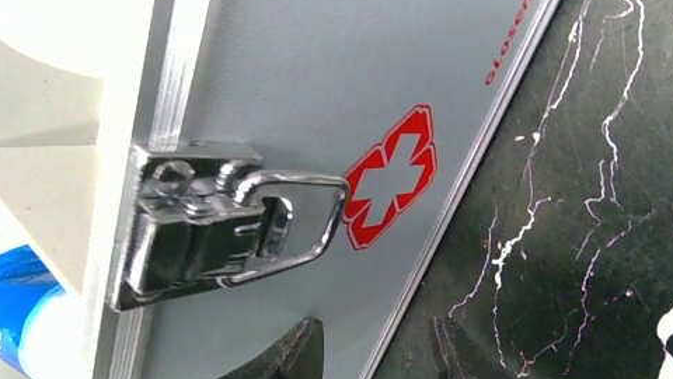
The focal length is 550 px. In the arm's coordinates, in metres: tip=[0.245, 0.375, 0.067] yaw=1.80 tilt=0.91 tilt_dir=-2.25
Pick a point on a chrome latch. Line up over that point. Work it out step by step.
Chrome latch: pixel (222, 221)
Spot straight below the gripper: (464, 291)
Error right in the image ≈ 0.021 m (measured parallel to the ground, though from here the point appears left of the landing spot)
Error up in the image ≈ 0.037 m
Image right, in the arm's axes = (cos(yaw), sin(yaw)) = (cos(1.80), sin(1.80)) = (-0.227, 0.974)
Image up, in the arm's axes = (-sin(yaw), cos(yaw)) = (-0.974, -0.227)
Move = error right · image right + error up · image up = 0.021 · (-0.227, 0.974) + 0.037 · (-0.974, -0.227) = (-0.041, 0.012) m
Goal = tip + move = (0.245, 0.375) + (-0.041, 0.012) = (0.204, 0.387) m
Distance to move = √((-0.041)² + 0.012²) = 0.043 m
Lined up before moving (within 0.02 m)? 0.043 ≥ 0.02, so no
